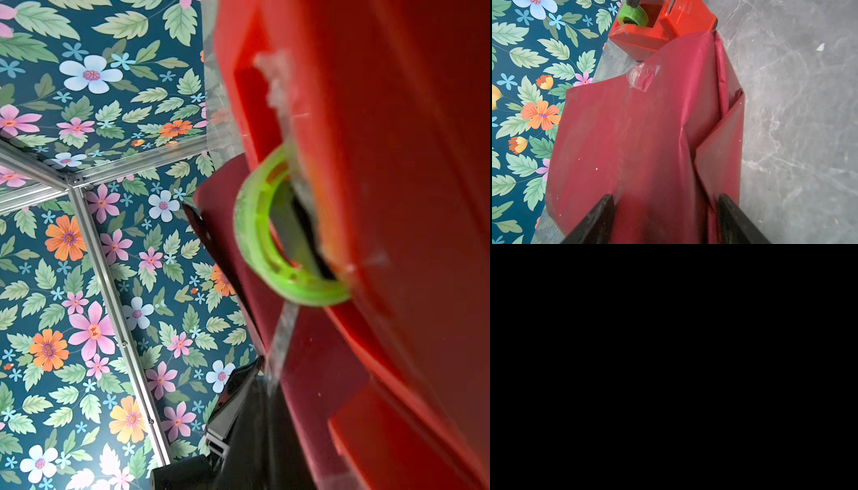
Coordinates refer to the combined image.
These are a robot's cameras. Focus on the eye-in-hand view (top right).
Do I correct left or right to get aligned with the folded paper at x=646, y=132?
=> Left.
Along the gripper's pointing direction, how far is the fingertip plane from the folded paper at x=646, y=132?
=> 15 mm.
